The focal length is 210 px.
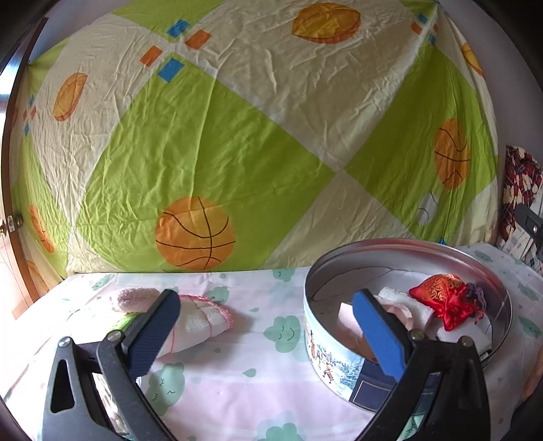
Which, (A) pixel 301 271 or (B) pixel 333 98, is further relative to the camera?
(A) pixel 301 271

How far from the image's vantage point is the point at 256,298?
30.6 cm

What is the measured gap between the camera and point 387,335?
70mm

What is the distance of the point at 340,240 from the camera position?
369mm

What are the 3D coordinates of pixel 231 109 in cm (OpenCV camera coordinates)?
(-5.0, -18.1, 26.5)

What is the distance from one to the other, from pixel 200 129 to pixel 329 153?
7.87 inches

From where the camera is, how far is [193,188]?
0.303m

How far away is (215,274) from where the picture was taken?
0.374 m

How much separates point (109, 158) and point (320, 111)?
369 mm

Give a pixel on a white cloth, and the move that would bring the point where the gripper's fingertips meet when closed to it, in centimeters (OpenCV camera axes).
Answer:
[404, 301], offset (16.4, 4.7, 6.3)

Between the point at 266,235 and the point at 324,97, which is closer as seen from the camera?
the point at 324,97

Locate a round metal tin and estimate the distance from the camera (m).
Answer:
(339, 352), 0.127 m

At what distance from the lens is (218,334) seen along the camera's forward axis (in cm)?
23.2

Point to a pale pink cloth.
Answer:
(349, 322)

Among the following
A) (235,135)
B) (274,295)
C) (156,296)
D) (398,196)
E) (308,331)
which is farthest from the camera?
(398,196)

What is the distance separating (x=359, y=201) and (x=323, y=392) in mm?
304

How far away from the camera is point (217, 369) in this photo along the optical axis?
18.0cm

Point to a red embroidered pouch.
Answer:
(441,299)

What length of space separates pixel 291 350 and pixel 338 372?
0.077 m

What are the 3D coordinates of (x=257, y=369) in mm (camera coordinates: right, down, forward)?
(-8, 142, 179)

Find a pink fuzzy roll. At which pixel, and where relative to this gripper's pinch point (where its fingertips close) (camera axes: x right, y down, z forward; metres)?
(132, 299), offset (-0.162, 0.047, 0.075)

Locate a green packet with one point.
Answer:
(127, 321)

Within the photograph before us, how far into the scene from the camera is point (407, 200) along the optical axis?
1.097ft
